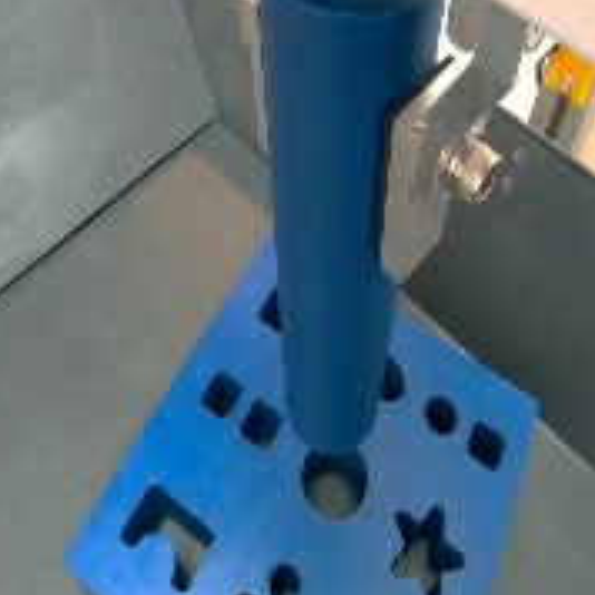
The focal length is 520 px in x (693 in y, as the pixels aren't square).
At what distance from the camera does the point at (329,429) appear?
About 192 mm.

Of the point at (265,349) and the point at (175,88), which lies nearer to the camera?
That would be the point at (265,349).

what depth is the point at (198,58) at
543 mm or so.

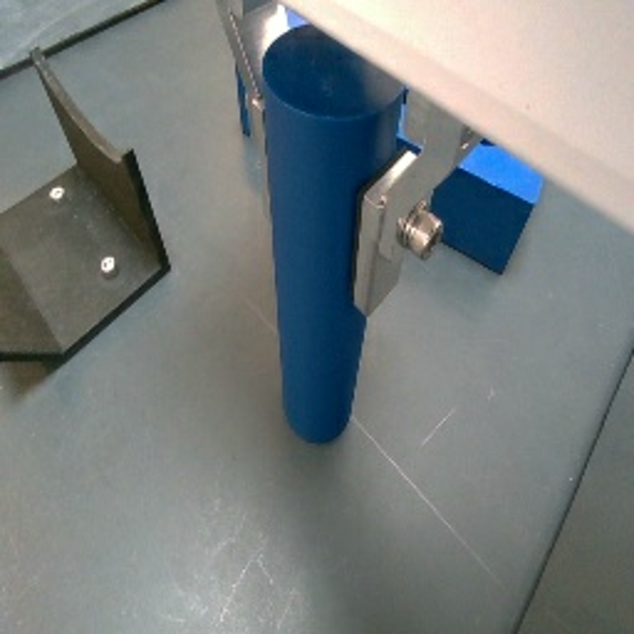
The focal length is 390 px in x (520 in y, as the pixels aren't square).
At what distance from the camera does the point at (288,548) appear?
About 189 mm.

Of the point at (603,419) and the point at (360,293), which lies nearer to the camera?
That would be the point at (360,293).

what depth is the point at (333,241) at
121 mm or so.

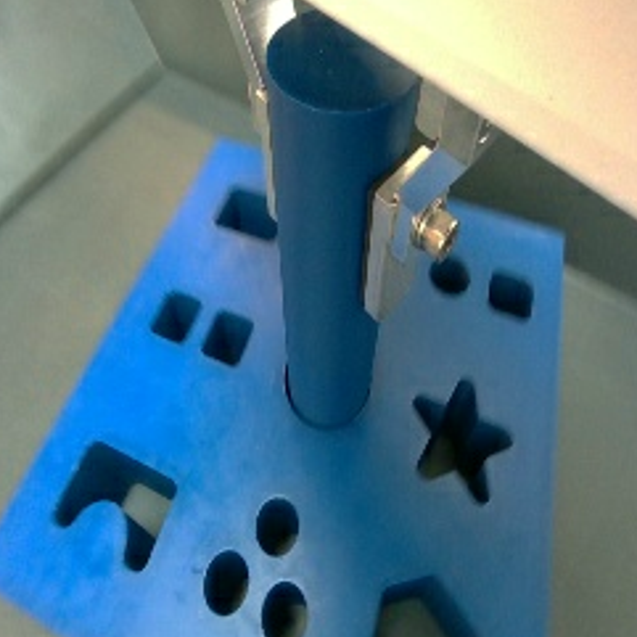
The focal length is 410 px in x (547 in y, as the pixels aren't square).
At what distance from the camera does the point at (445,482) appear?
About 179 mm.

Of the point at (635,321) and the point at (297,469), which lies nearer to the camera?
That would be the point at (297,469).

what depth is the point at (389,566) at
166 mm or so.

